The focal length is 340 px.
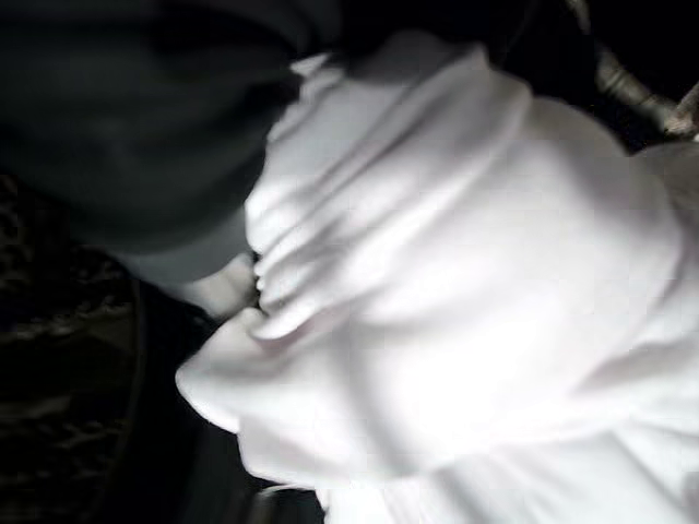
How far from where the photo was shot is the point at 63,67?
66 millimetres

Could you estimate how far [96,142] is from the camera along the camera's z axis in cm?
7.8

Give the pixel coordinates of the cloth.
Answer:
[459, 296]
